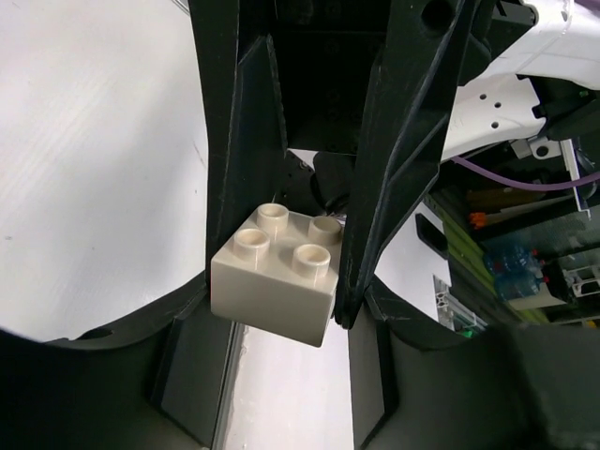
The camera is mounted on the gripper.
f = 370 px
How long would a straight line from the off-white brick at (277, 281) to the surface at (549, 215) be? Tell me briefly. About 4.587 m.
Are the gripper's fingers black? Yes, they're black.
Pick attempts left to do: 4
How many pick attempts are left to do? There are 4 pick attempts left to do.
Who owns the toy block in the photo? The photo can't show who owns the block.
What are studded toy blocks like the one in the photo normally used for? Building things in play
